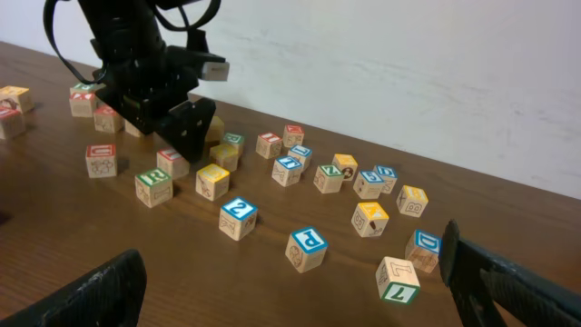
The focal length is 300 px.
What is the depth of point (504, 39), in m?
0.477
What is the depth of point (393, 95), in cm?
55.7
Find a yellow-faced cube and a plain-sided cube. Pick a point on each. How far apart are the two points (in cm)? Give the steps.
Yellow-faced cube: pixel (412, 198), depth: about 40.7 cm
Plain-sided cube: pixel (396, 278), depth: about 27.9 cm
Gap in the image plane: about 9.2 cm
Depth gap = 40.7 - 27.9 = 12.8 cm
Distance = sqrt(gap in the image plane^2 + depth gap^2) = sqrt(9.2^2 + 12.8^2) = 15.8 cm
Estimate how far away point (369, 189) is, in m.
0.428
